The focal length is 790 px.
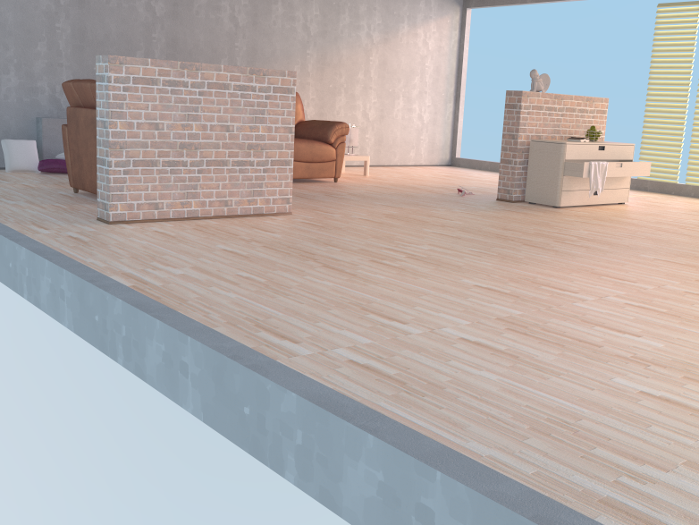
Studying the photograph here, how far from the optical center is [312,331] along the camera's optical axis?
9.75 feet

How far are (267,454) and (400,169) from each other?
910cm

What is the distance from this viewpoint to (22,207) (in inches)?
222

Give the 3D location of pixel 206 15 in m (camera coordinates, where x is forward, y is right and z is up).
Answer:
(9.21, -1.66, 2.85)

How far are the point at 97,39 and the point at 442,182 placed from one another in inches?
162

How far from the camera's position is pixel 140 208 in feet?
17.2

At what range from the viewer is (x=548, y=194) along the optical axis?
24.2 ft

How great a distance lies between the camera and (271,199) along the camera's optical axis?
231 inches

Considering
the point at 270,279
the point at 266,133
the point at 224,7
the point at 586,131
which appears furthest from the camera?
the point at 224,7

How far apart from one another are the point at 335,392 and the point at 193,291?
1.67 m

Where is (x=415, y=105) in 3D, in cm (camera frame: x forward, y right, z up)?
(1147, 95, 228)

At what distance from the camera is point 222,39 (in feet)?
30.8

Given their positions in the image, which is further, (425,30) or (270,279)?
(425,30)

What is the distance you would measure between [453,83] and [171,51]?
4.58 m

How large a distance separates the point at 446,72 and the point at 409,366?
9.72 m

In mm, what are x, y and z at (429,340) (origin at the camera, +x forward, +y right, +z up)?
(2930, 297, -288)

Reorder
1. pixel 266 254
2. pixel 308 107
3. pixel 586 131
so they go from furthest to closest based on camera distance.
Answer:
pixel 308 107 > pixel 586 131 > pixel 266 254

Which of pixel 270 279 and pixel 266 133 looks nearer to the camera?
pixel 270 279

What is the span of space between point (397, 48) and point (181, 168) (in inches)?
253

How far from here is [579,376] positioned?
8.55ft

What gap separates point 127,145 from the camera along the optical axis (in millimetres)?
5112

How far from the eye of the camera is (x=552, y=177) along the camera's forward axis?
732cm

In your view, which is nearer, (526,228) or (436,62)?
(526,228)
